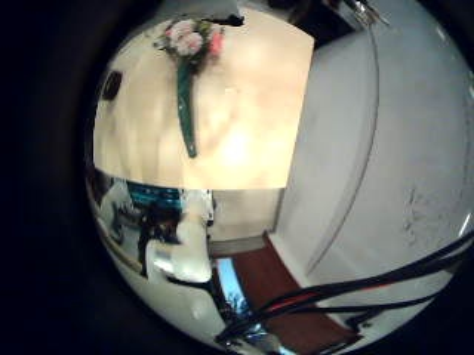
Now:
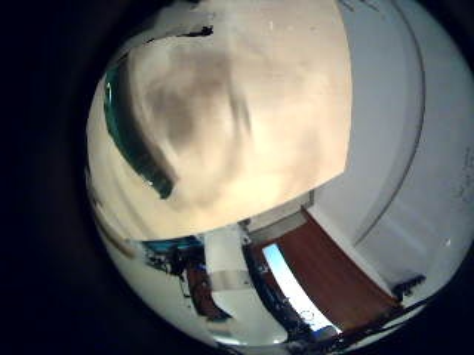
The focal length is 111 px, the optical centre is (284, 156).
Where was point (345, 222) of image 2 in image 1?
[300, 250]
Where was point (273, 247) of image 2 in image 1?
[227, 261]
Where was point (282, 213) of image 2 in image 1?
[244, 233]
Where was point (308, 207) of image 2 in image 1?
[270, 233]
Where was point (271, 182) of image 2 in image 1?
[239, 173]
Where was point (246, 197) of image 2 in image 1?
[225, 175]
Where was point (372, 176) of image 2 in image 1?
[324, 208]
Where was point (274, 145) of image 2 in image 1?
[245, 155]
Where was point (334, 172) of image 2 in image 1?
[277, 183]
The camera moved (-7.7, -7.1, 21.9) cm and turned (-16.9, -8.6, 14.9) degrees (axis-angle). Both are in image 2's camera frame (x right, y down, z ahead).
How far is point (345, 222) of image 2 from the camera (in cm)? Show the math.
Same point in image 1: (300, 250)
Lens distortion: too large to triangulate
Depth ~ 97.8 cm
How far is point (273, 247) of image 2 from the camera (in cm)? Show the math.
Same point in image 1: (227, 261)
Lens distortion: too large to triangulate
Depth ~ 119.8 cm
